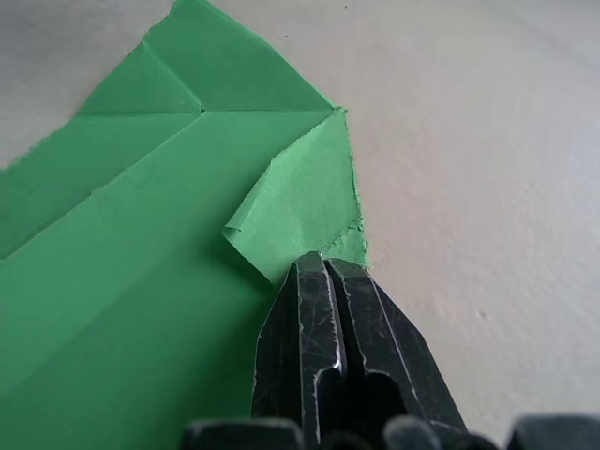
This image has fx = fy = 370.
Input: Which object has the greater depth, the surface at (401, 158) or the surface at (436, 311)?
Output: surface at (401, 158)
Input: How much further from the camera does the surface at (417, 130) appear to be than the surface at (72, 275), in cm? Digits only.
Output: 3.0
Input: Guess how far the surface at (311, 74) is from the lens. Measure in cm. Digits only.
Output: 15.2
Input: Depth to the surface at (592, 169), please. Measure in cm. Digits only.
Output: 12.8
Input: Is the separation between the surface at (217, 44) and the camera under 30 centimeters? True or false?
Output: true
